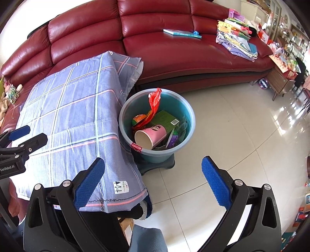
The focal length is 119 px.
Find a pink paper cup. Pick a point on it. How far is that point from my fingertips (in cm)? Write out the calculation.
Where the fingertips would meet: pixel (154, 157), depth: about 12.9 cm
Pink paper cup: pixel (153, 135), depth: about 33.8 cm
Forward = object depth - fingertip depth = 33.8 - 12.9 = 20.9 cm
Right of the fingertips: about -0.1 cm
Down from the fingertips: about -0.5 cm
Distance = sqrt(forward^2 + right^2 + down^2) = sqrt(20.9^2 + (-0.1)^2 + (-0.5)^2) = 20.9 cm
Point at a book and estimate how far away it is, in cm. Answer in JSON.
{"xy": [182, 33], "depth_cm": 71.7}
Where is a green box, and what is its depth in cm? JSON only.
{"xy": [166, 118], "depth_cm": 44.5}
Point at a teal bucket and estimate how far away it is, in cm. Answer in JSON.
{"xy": [186, 110], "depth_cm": 38.7}
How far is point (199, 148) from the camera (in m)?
0.732
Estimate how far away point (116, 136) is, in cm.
27.5
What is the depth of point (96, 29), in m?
0.683
